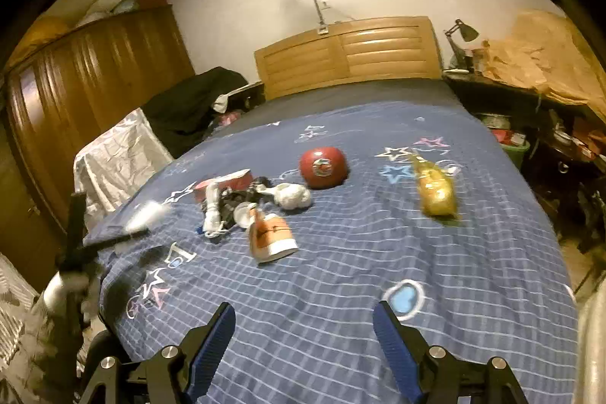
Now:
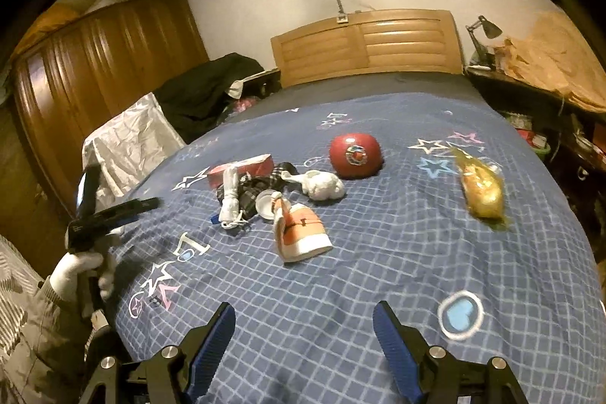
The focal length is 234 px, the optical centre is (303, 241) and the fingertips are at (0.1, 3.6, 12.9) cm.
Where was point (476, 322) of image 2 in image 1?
[417, 305]
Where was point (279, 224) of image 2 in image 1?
[251, 230]
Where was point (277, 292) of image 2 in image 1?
[251, 288]
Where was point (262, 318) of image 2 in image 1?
[237, 309]
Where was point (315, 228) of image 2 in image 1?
[284, 234]
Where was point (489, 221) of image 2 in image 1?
[441, 218]
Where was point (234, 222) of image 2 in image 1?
[216, 231]
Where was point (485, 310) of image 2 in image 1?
[426, 295]
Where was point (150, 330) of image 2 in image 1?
[145, 326]
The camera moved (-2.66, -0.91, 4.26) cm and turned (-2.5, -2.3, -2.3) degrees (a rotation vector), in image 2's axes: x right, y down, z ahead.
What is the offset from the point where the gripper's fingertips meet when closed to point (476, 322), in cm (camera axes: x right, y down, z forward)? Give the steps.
Same point in image 1: (417, 305)
Lens distortion: too large to triangulate
Depth by eye: about 12.9 cm
Right of the camera: about 12.8 cm
Down from the camera: about 6.0 cm
Offset = (right, down, depth) - fingertips = (12.8, 6.0, 12.9) - (0.1, 3.6, 12.9) = (12.7, 2.4, 0.0) cm
If I closed now, would that point be between the fingertips? no
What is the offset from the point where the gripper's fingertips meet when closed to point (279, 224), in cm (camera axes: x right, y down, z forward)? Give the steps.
Same point in image 1: (251, 230)
Lens distortion: small
With the camera's turn undone = (251, 230) rotated by (2.5, 2.3, 2.3) degrees = (261, 218)
Parallax in x = 261 - 279 = -18 px
Pixels from centre = 261 - 303 = -42 px
Depth = (focal length * move right - pixels from centre * move ahead) / parallax = (234 * (-2.66) - (-42) * 4.26) / (-18) = (-622.44 - (-178.92)) / (-18) = -443.52 / (-18) = 24.6 cm
Right of the camera = (x - centre x) * depth / focal length = (279 - 303) * 24.6 / 234 = -2.5 cm
Down from the camera = (y - centre y) * depth / focal length = (224 - 241) * 24.6 / 234 = -1.8 cm
Offset = (right, down, depth) - fingertips = (-2.5, -1.8, 24.6) - (0.1, 3.6, 12.9) = (-2.6, -5.4, 11.7) cm
If I closed now, would that point be between the fingertips? no
